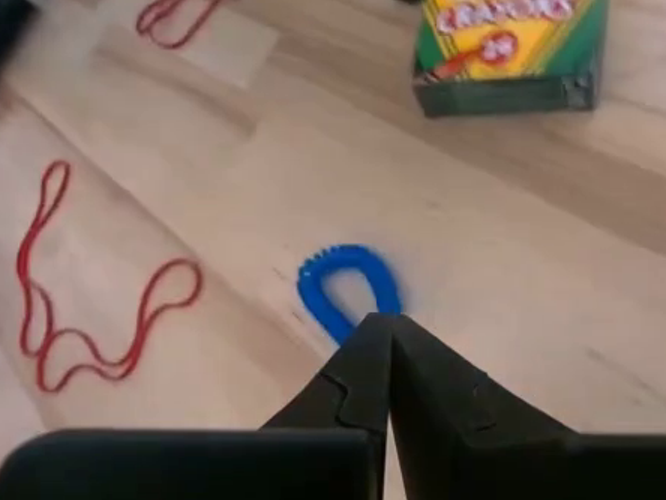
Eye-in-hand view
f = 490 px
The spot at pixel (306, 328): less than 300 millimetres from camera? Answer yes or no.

Yes.

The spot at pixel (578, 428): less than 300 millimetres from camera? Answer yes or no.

Yes.

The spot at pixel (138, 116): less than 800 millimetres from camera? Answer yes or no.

Yes.

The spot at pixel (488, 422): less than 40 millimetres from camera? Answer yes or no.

No.

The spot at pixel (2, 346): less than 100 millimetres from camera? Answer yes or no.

No.

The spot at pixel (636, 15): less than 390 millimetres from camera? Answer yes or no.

Yes.

